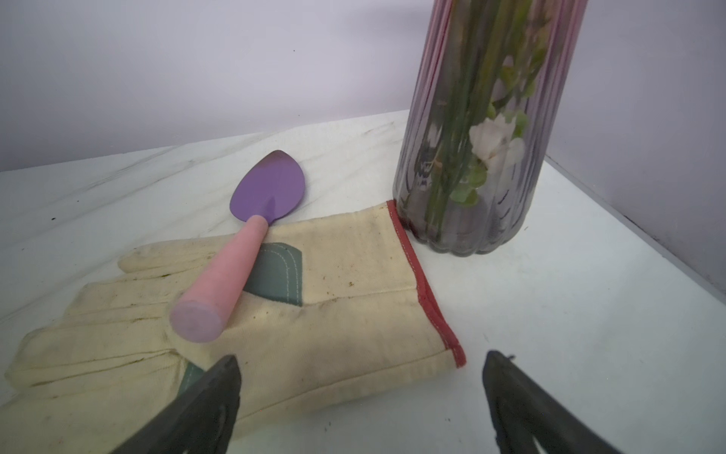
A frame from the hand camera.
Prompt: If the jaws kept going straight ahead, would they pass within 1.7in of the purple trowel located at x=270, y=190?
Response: no

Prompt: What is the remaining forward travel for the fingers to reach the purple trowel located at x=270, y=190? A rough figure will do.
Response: about 7in

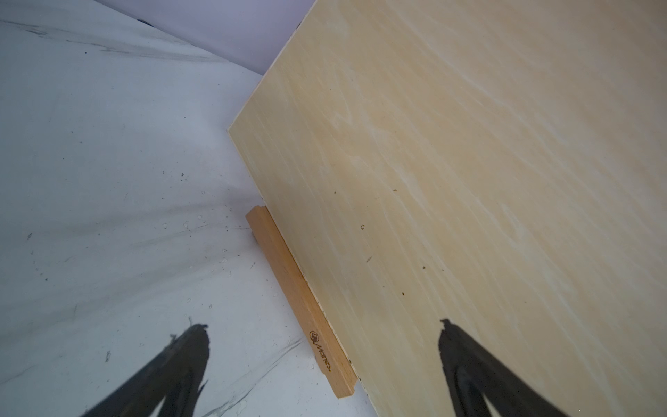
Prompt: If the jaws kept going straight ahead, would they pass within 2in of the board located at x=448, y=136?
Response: no

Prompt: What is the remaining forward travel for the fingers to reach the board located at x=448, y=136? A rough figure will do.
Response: about 4in

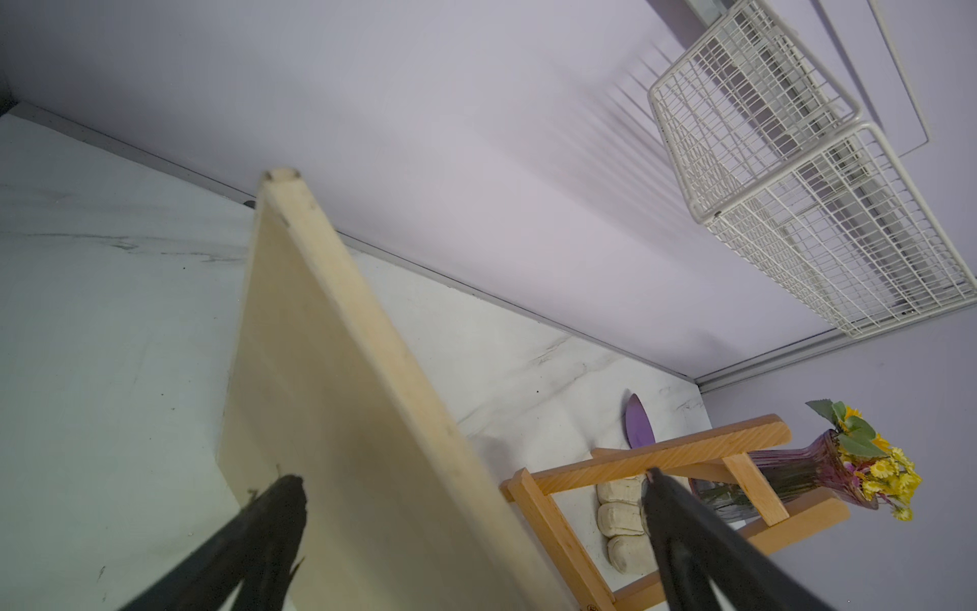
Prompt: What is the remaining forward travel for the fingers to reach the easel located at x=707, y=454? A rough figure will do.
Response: about 6in

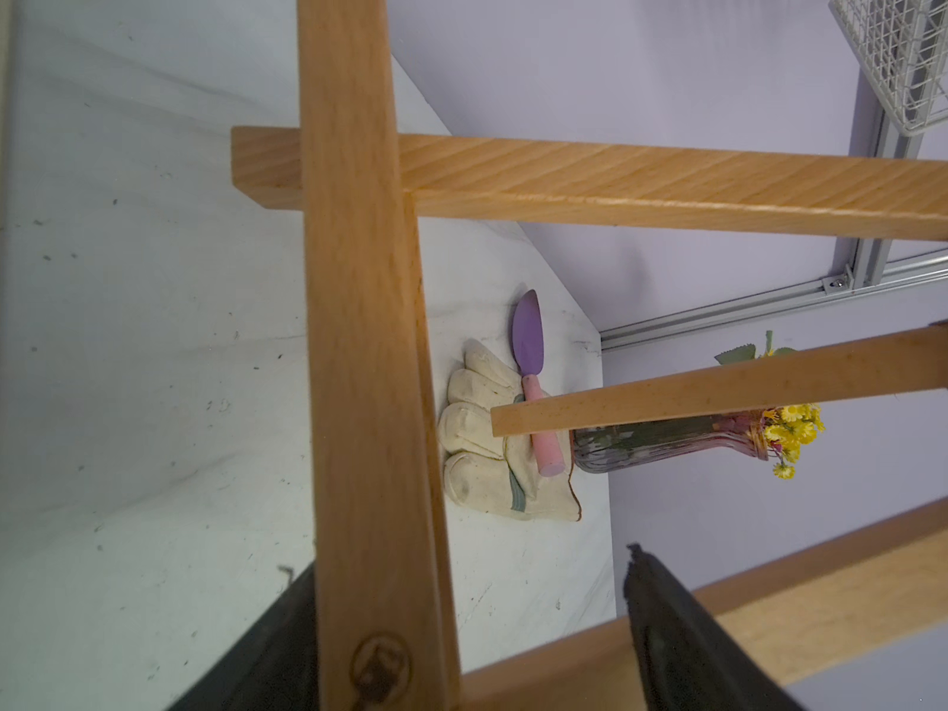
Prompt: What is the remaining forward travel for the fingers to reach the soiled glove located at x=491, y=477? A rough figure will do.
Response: about 8in

